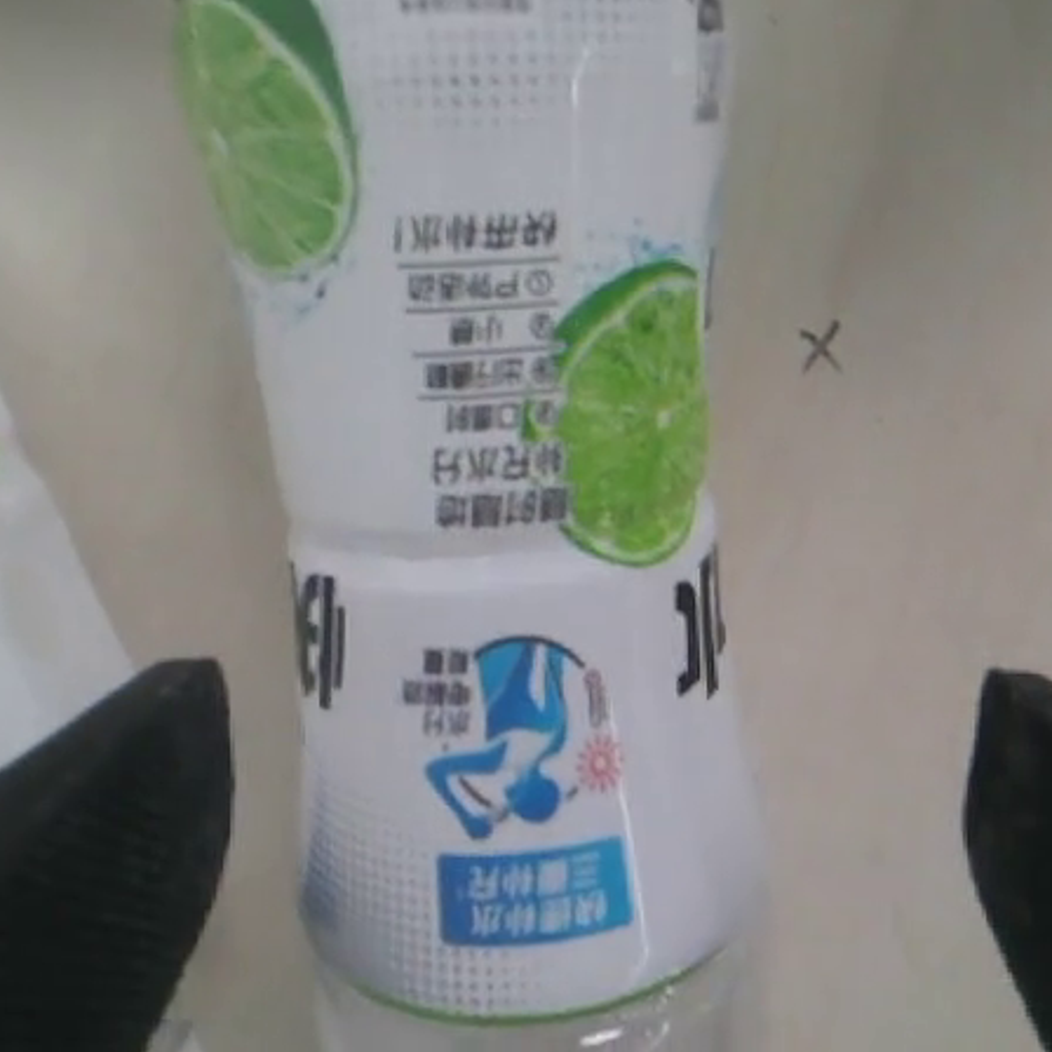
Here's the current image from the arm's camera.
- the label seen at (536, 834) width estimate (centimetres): 5.8
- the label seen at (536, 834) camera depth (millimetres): 139
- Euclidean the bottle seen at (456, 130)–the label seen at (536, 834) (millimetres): 82
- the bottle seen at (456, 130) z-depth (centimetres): 12.0
